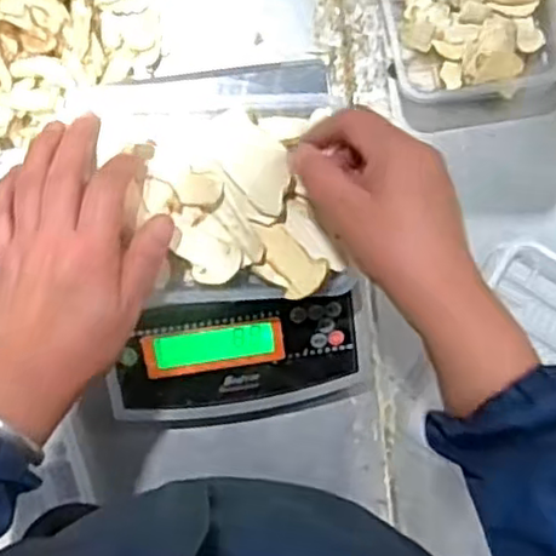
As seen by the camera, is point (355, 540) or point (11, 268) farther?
point (11, 268)

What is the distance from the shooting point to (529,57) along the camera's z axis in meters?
0.611

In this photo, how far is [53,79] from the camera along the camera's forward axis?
2.040ft

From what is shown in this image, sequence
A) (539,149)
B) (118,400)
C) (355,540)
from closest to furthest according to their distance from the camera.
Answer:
(355,540)
(118,400)
(539,149)

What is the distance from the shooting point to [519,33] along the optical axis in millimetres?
595

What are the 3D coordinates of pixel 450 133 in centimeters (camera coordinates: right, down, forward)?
(14.2, -11.9, 64.1)

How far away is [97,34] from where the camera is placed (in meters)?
0.620

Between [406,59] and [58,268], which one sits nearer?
[58,268]

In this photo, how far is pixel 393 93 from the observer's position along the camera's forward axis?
25.01 inches

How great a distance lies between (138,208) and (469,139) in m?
0.286

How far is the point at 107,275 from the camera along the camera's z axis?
474 mm

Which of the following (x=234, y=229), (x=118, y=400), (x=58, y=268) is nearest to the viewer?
(x=58, y=268)

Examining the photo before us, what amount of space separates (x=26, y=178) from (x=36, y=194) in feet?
0.043

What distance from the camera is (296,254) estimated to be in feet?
1.671

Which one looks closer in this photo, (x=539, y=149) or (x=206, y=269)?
(x=206, y=269)

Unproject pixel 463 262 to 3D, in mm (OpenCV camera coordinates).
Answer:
(98, -8, 413)

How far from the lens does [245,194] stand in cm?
51.4

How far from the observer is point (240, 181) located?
0.515m

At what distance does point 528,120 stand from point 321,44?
18.5 cm

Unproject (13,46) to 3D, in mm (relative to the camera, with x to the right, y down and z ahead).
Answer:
(-201, -178, 610)

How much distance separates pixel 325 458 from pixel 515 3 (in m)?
0.386

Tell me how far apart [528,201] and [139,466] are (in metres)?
0.377

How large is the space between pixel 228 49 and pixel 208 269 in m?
0.219
